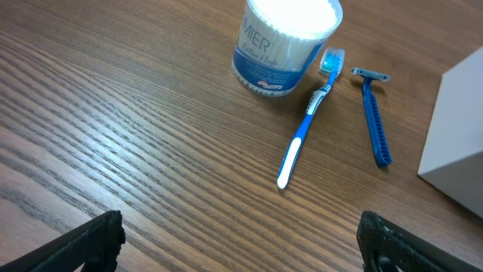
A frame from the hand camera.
1. How far ahead of your fingertips is the blue toothbrush at (333, 59), counting only the way the gripper faces in inches? No need to be exact. Reply in plain English.
9 inches more.
2. How far ahead of your fingertips is the blue razor at (371, 75), counting only the way the gripper faces in inches? No need to be exact. Reply in plain English.
8 inches more.
3. Which way to the blue razor at (371, 75) from the tool tip, left or right? Reply in plain English.
The blue razor at (371, 75)? right.
4. gripper axis vs the blue toothbrush at (333, 59): inside 2 inches? True or false?
false
